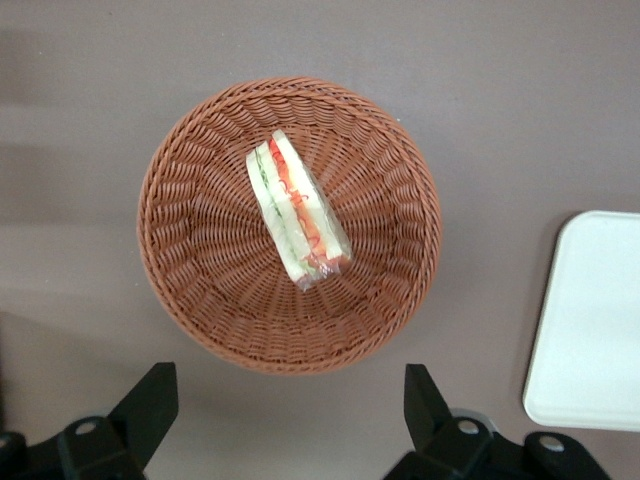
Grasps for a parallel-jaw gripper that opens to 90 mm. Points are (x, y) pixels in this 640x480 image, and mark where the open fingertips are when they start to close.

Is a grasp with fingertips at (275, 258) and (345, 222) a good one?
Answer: Yes

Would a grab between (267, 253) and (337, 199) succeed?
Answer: Yes

